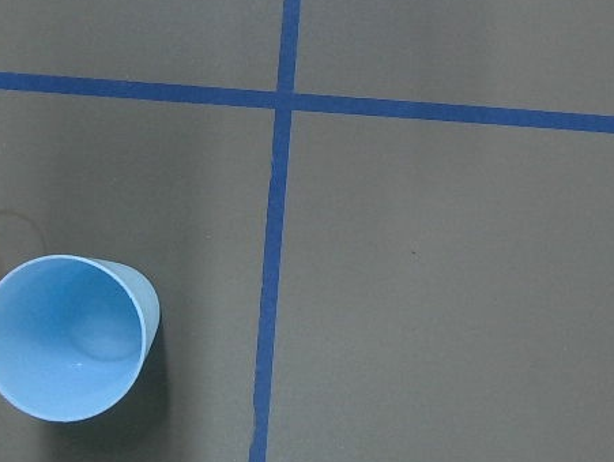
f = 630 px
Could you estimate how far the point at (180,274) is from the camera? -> around 36.9 centimeters
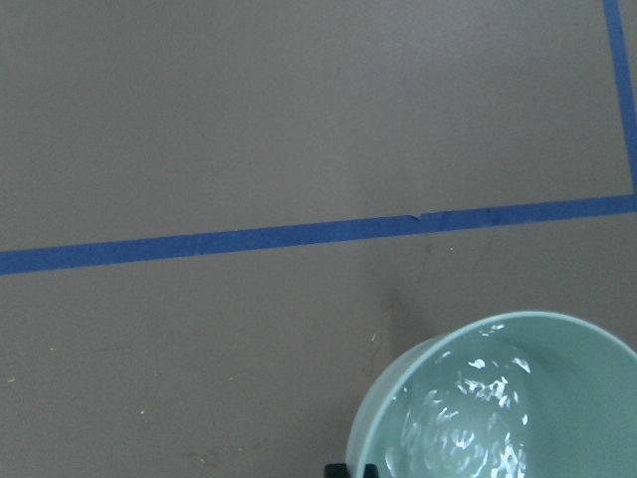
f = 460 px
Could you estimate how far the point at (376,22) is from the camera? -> around 23.9 centimeters
